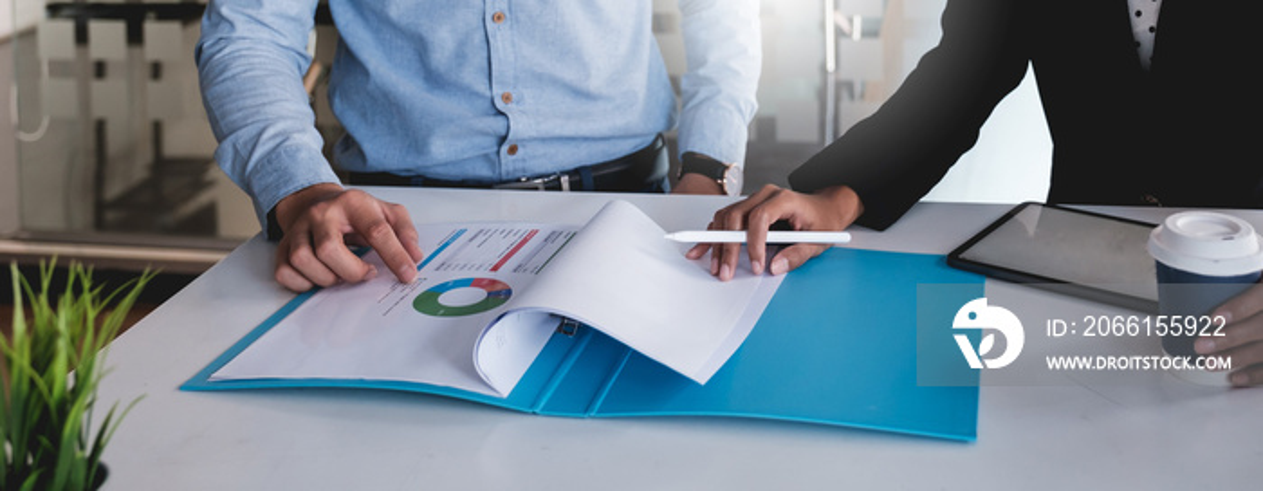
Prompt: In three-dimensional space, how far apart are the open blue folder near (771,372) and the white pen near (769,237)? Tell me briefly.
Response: roughly 0.19m

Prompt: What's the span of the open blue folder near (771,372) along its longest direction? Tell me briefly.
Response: It's about 0.52m long.

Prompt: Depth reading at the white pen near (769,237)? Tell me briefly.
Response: Its depth is about 1.34m.

